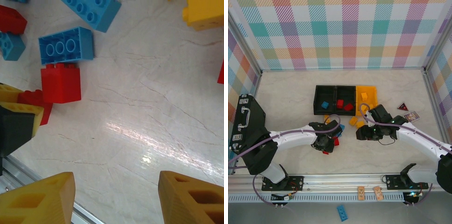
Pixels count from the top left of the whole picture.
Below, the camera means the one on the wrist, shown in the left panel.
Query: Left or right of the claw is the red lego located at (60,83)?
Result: Left
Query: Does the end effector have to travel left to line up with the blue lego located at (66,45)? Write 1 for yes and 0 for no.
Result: 1
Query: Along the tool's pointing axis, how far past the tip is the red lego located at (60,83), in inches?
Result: 4.8 in
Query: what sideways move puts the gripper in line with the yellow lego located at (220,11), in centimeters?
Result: 6.4 cm right
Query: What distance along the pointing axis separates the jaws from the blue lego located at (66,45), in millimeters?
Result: 136 mm
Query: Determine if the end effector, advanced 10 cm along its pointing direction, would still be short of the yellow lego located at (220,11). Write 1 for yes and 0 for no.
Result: 0
